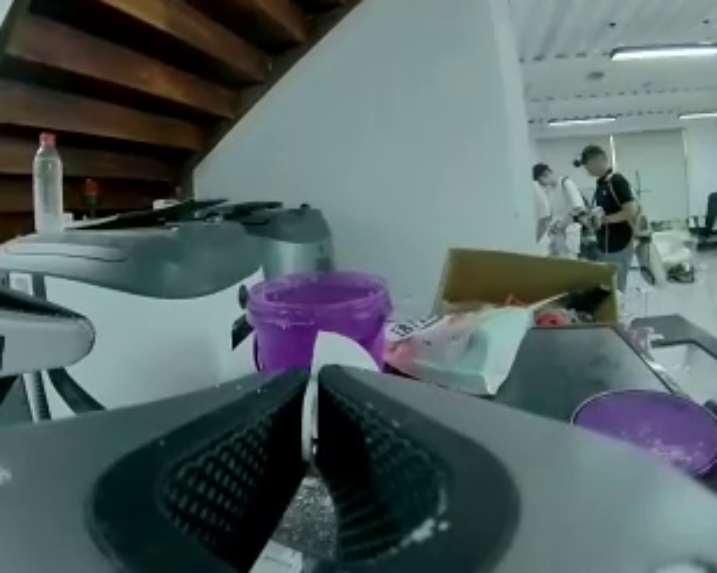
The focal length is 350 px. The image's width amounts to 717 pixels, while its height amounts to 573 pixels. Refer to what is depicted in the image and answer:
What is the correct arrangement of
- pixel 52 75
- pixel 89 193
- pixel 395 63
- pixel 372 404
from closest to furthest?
pixel 372 404 < pixel 52 75 < pixel 89 193 < pixel 395 63

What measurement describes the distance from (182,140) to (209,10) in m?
0.740

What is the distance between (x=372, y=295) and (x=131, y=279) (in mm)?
403

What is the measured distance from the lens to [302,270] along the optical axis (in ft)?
4.137

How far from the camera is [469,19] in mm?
1271

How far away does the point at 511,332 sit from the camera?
0.483 meters

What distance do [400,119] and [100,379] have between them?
1.481 m

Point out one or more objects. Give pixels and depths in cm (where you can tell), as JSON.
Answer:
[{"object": "bucket", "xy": [321, 316], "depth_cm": 33.9}, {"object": "scoop", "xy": [339, 363]}]

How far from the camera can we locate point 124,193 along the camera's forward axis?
169.1 cm

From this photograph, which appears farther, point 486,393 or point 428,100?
point 428,100

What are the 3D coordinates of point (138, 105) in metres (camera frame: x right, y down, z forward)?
(-0.998, -0.775, 1.248)

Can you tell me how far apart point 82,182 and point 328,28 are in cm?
143.7

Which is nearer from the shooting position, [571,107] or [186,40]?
[186,40]

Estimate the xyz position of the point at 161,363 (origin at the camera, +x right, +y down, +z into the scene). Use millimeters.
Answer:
(-321, 140, 543)

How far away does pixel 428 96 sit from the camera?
1.423m

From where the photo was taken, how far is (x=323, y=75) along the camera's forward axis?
57.55 inches

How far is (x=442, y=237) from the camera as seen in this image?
1615 mm

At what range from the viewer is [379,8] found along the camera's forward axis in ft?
4.274
